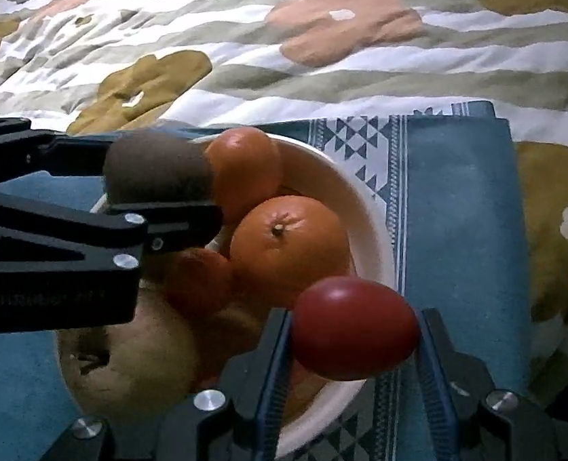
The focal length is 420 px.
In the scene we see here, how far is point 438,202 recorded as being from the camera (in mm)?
238

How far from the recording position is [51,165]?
0.173m

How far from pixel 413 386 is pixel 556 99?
1.639 ft

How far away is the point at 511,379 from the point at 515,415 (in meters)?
0.129

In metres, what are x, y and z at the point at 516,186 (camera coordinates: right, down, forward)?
(0.142, -0.027, 0.226)

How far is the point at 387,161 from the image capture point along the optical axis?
10.43 inches

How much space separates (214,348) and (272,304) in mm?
36

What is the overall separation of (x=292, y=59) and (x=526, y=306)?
1.885 feet

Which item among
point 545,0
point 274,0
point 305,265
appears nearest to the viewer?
point 305,265

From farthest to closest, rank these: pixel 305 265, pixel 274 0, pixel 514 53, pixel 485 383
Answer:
pixel 274 0 → pixel 514 53 → pixel 305 265 → pixel 485 383

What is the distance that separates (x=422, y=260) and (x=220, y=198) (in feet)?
0.376

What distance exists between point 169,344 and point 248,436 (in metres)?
0.106

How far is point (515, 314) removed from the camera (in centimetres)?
18.8

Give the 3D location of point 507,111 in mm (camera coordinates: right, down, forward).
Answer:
(297, -161, 485)

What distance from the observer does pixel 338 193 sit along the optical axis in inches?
9.06

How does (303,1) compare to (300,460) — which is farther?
(303,1)

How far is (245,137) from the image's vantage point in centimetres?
22.5

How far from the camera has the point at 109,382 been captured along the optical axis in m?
0.162

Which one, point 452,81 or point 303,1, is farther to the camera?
point 303,1

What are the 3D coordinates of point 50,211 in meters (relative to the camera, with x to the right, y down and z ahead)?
(-0.073, -0.005, 0.114)

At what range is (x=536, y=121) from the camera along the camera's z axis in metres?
0.467

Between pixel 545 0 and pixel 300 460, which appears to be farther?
pixel 545 0

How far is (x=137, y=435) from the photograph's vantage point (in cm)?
7.6
